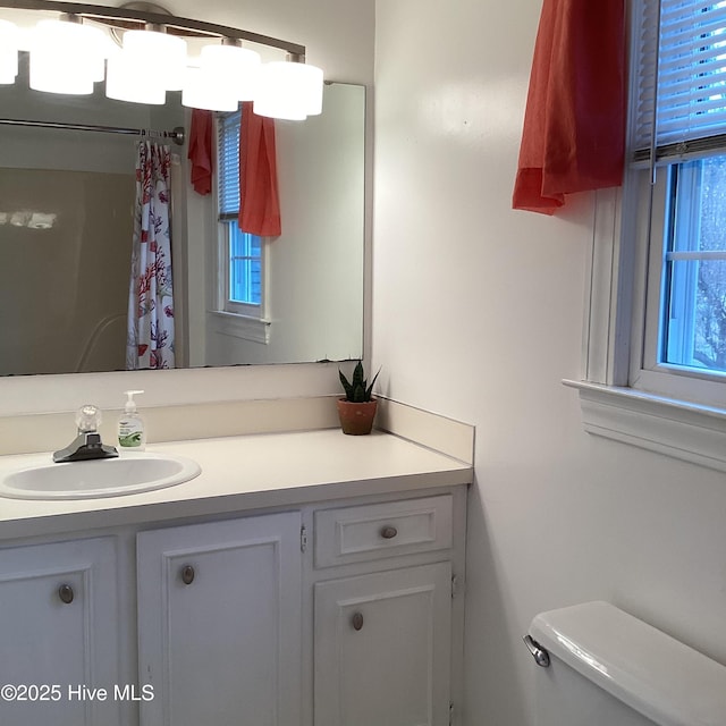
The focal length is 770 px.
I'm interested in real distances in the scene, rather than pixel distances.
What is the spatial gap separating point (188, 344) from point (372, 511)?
722 mm

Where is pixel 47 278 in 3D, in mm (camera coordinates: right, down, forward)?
(-789, -211, 1932)

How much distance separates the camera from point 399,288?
85.0 inches

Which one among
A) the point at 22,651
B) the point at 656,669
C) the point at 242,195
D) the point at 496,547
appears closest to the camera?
the point at 656,669

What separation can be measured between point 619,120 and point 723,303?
37 cm

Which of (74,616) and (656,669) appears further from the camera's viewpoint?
(74,616)

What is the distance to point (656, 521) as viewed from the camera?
133 cm

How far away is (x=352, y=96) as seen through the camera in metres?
2.25

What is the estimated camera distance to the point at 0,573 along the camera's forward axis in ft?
4.81

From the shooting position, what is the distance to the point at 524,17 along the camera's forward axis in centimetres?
160

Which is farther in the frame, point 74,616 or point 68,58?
point 68,58

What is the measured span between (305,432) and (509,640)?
83cm

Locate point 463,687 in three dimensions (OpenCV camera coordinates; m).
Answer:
(0.25, 0.80, 1.90)

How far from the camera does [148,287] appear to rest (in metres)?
2.03

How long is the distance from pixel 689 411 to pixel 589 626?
401 mm

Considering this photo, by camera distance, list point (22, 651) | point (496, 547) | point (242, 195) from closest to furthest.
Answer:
point (22, 651)
point (496, 547)
point (242, 195)

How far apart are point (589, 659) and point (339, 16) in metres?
1.82

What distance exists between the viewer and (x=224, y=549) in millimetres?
1628

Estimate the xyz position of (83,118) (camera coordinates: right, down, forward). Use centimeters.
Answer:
(-70, -61, 193)

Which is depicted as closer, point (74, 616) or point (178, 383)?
point (74, 616)

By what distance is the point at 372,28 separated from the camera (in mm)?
2254

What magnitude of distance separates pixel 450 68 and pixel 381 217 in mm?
502

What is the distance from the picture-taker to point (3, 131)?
1866 millimetres
